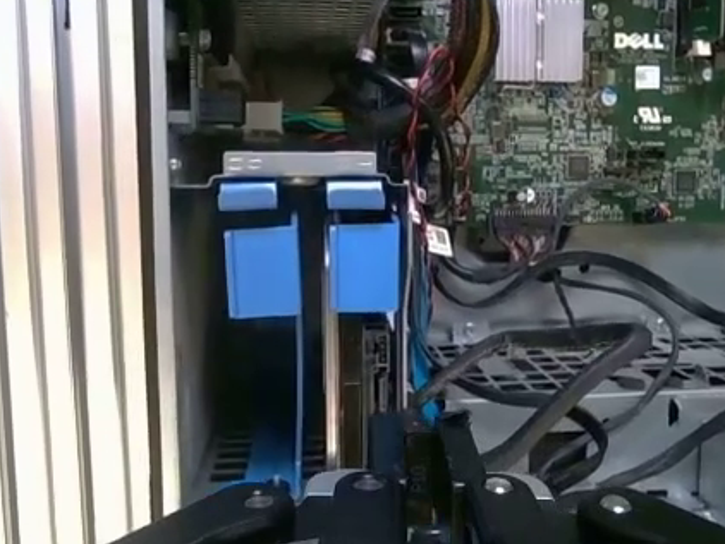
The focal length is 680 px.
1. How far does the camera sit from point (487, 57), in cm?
26.6 centimetres
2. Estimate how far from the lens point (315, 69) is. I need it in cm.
31.3 centimetres
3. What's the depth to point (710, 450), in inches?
10.8 inches
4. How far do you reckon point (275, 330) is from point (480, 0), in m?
0.175 metres
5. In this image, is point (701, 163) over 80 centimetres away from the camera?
no
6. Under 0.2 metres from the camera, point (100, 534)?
no
